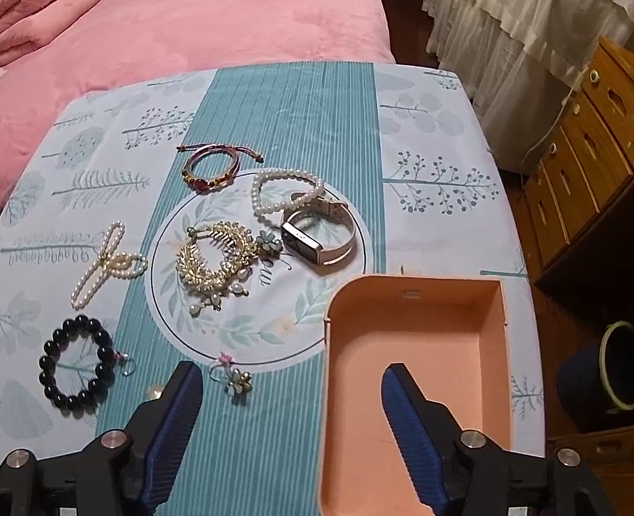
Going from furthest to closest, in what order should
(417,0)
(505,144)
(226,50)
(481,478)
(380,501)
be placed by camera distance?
(417,0)
(505,144)
(226,50)
(380,501)
(481,478)

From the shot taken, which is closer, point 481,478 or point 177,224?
point 481,478

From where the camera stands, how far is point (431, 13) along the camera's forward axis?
1.829 metres

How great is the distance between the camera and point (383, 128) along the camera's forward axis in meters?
0.384

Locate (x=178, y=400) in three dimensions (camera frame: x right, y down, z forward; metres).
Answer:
(-0.039, 0.040, 0.088)

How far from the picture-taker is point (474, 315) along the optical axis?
10.38 inches

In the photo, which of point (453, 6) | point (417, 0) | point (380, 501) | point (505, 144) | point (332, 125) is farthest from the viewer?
point (417, 0)

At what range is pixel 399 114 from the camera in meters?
0.399

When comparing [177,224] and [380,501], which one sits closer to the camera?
[380,501]

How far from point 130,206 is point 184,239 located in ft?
0.288

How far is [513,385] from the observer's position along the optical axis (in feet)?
0.797

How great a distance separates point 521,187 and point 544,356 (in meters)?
0.625

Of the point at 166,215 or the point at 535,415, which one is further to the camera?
the point at 166,215

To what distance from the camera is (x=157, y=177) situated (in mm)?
358

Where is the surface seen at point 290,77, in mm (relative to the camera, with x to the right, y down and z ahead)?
(-32, -253, 443)

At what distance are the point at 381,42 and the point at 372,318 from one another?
78.3 cm

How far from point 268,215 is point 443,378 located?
8.25 inches

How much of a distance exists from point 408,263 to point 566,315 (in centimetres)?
103.4

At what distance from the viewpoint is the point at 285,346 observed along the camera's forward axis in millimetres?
265

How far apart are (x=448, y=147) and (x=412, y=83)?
0.442ft

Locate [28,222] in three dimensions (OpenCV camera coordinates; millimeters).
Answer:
(-373, -55, 342)

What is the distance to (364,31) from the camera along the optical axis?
76.0 centimetres

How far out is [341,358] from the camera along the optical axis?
0.255m
